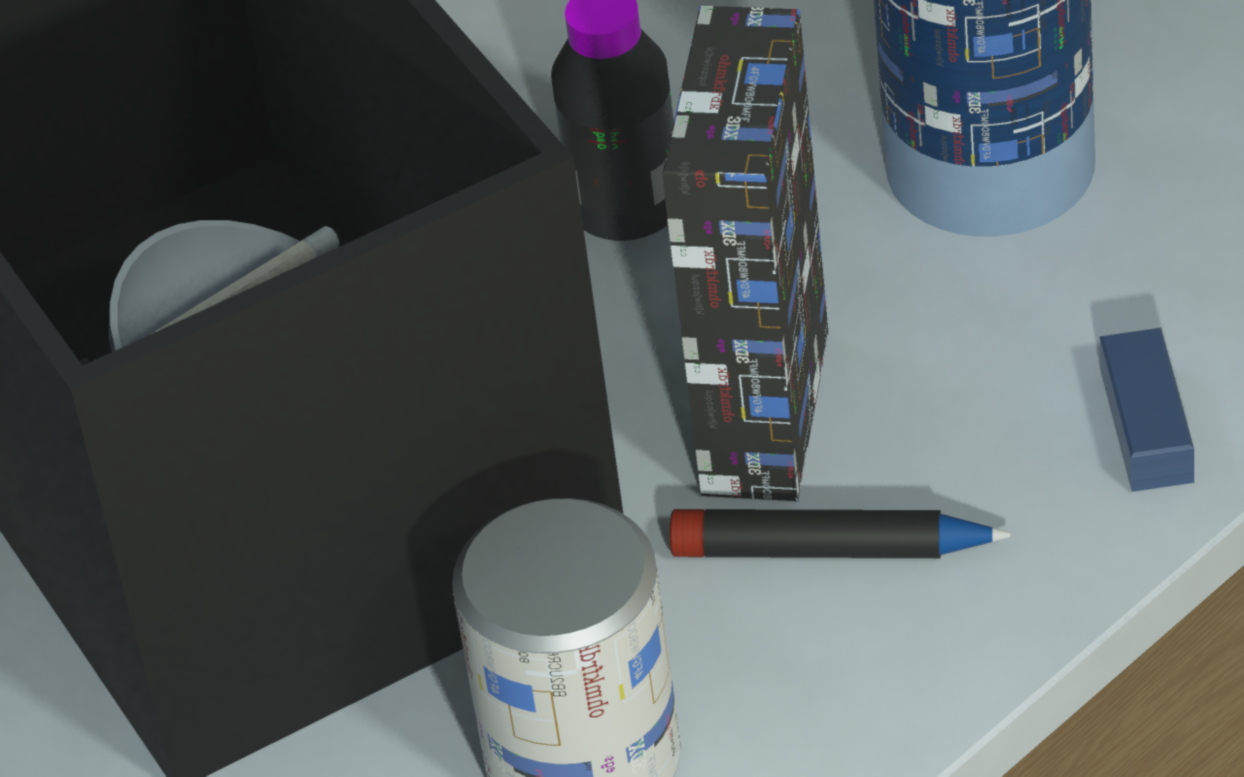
- For the log: distance between the bottle at (614,118) and the box at (747,251)? A rough figure will do.
- 0.2 metres
- Please estimate how far the block at (1147,410) lies from the spot at (42,606). A rough figure will do.
- 0.4 metres
- How far away from the viewer does the spot at (846,10) sit? A rough figure will do.
- 2.0 metres
- Range to the marker at (823,533)? A rough figure will do.
- 1.8 metres
- Let me know whether the bottle at (614,118) is farther from the camera than 0.9 metres. (Y/N)
- Y
- Measure how far the marker at (823,533) and the spot at (91,650) are from each other. A rough figure will do.
- 0.3 metres
- Please compute the straight-line distance between the spot at (846,10) and the spot at (436,410). A rough figure will do.
- 0.4 metres
- depth of the block at (1147,410)
A rough figure will do.
- 1.8 metres
